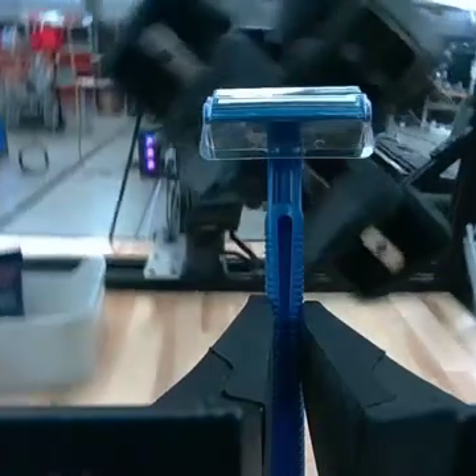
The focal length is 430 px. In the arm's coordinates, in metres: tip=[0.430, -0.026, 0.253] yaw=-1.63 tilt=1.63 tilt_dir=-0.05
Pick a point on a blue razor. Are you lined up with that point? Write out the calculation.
Blue razor: pixel (283, 198)
Where the gripper would land if lowered straight down: (284, 316)
Error right in the picture ≈ -0.003 m
Error up in the picture ≈ -0.002 m
Picture right, in the arm's axes = (cos(yaw), sin(yaw)) = (cos(-1.63), sin(-1.63)) = (-0.059, -0.998)
Picture up, in the arm's axes = (-sin(yaw), cos(yaw)) = (0.998, -0.059)
Move = error right · picture right + error up · picture up = -0.003 · (-0.059, -0.998) + (-0.002) · (0.998, -0.059) = (-0.002, 0.003) m
Target = tip + move = (0.430, -0.026) + (-0.002, 0.003) = (0.428, -0.023) m
Length of the move = √((-0.002)² + 0.003²) = 0.004 m
Lined up (within 0.02 m)? 0.004 < 0.02, so yes
